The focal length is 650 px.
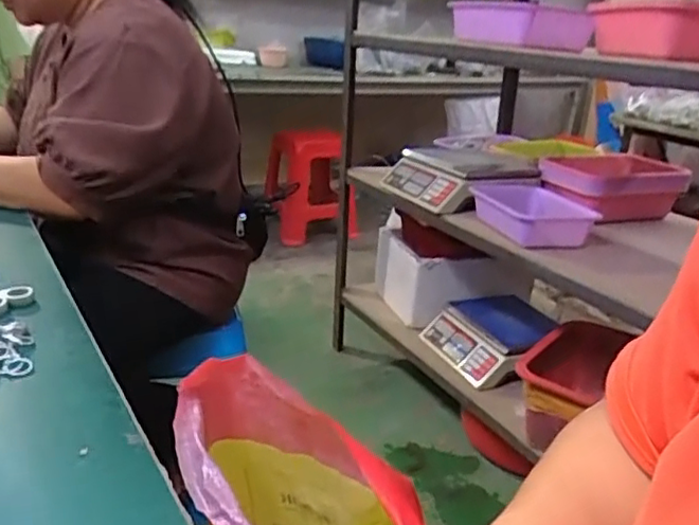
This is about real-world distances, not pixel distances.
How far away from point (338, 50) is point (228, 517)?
7.729 feet

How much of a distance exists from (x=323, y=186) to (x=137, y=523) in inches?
96.92

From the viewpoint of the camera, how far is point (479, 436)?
1525mm

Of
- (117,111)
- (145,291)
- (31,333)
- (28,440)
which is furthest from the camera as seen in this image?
(145,291)

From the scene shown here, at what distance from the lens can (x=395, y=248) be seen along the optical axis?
174.7 cm

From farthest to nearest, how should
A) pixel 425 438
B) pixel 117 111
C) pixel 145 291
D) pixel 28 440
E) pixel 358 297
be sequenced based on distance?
1. pixel 358 297
2. pixel 425 438
3. pixel 145 291
4. pixel 117 111
5. pixel 28 440

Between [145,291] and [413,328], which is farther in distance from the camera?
[413,328]

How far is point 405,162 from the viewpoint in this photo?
5.082 feet

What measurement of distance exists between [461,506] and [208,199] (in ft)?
2.842

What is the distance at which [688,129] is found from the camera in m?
2.069

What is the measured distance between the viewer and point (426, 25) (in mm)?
2639

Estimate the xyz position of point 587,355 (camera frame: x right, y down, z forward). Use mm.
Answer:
(511, 199, 1395)

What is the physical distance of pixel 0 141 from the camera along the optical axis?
3.990 feet

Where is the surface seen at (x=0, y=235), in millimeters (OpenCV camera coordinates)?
(-412, -32, 767)

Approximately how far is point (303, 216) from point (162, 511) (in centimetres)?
228.0

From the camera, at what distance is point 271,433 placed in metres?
0.691

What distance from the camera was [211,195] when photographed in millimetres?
1003

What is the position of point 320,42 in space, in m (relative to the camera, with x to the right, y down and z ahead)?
(-0.113, -0.854, 2.523)

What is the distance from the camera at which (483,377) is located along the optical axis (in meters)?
1.483

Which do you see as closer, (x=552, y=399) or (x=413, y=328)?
(x=552, y=399)

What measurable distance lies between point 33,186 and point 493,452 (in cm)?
114.5

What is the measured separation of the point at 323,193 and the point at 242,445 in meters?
2.140

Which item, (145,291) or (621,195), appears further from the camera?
(621,195)
